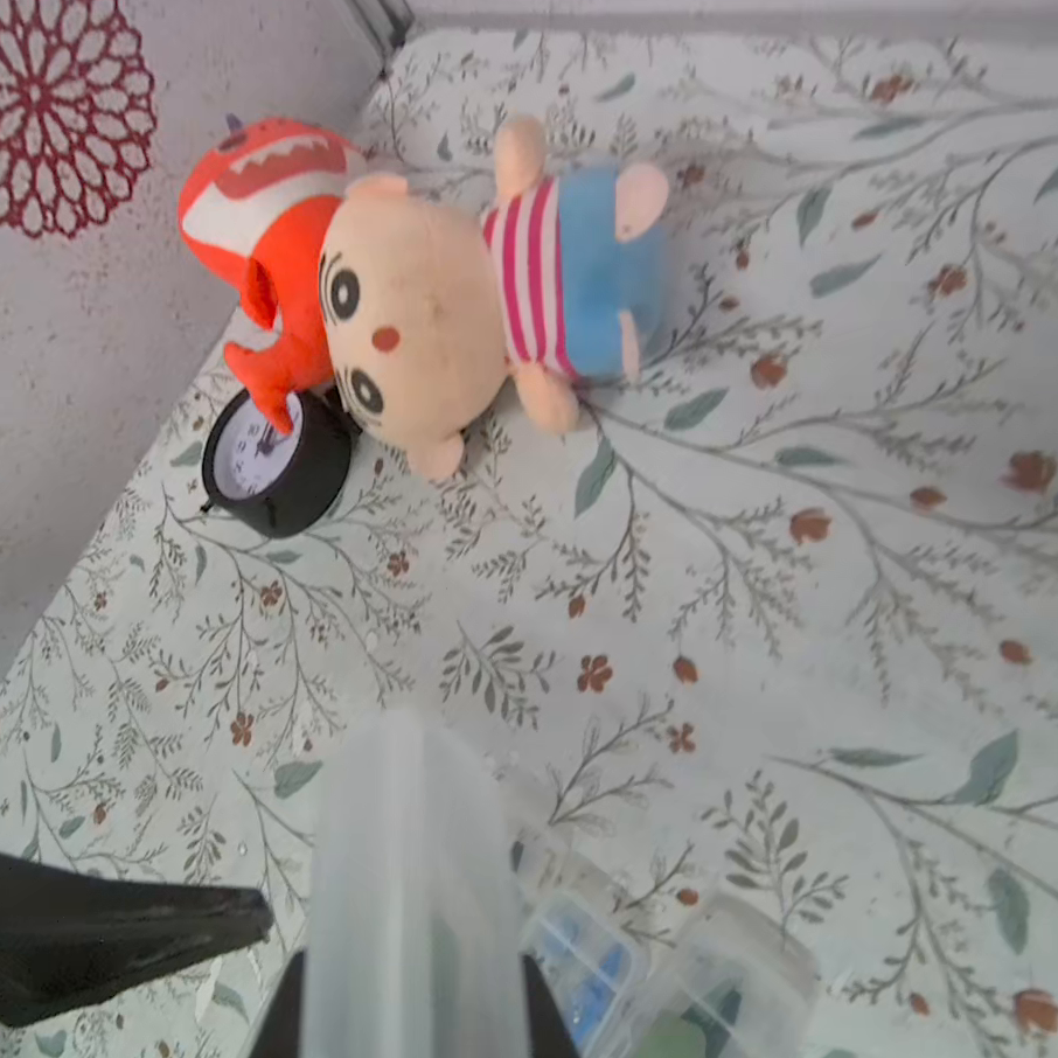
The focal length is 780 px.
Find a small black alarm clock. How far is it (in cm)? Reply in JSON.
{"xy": [272, 475], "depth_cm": 45.8}
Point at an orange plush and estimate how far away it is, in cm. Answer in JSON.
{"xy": [264, 188], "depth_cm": 46.9}
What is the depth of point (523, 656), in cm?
37.1
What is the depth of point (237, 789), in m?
0.435
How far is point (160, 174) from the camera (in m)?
0.604
